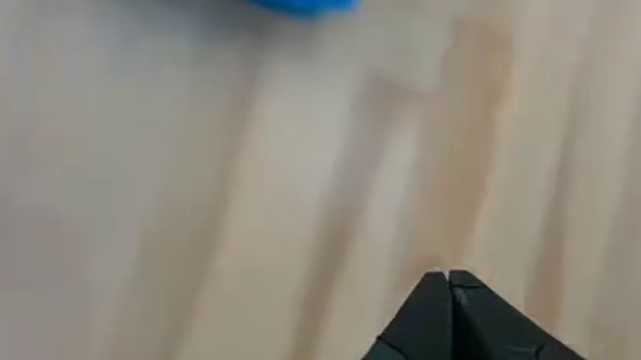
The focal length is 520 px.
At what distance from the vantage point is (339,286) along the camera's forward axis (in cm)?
28.2

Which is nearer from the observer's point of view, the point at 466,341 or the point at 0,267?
the point at 466,341

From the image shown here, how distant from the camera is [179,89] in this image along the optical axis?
0.916ft

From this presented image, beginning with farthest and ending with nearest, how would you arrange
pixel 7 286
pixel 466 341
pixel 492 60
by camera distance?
1. pixel 492 60
2. pixel 7 286
3. pixel 466 341

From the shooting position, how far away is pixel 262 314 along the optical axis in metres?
0.28

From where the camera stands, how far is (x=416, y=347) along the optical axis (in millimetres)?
68

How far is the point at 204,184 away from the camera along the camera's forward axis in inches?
10.93

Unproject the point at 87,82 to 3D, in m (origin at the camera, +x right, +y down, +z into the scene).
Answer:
(-0.112, -0.047, 0.274)

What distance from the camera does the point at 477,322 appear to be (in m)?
0.08

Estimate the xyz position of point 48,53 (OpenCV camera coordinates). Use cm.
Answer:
(-12.8, -6.0, 27.3)

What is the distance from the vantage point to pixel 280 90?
11.22 inches

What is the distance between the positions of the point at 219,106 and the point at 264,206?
2.21 inches

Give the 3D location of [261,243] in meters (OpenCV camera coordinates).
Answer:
(-0.030, 0.033, 0.279)

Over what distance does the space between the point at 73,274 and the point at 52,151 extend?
2.34 inches

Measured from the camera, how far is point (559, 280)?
0.974 feet

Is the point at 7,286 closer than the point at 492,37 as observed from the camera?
Yes

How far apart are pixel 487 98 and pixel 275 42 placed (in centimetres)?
12.4

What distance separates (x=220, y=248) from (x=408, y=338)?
21.5 centimetres

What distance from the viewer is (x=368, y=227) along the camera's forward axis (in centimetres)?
28.6

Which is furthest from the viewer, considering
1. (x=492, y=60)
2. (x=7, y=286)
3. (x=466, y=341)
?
(x=492, y=60)

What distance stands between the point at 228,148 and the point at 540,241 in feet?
0.61

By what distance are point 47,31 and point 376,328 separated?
222 millimetres
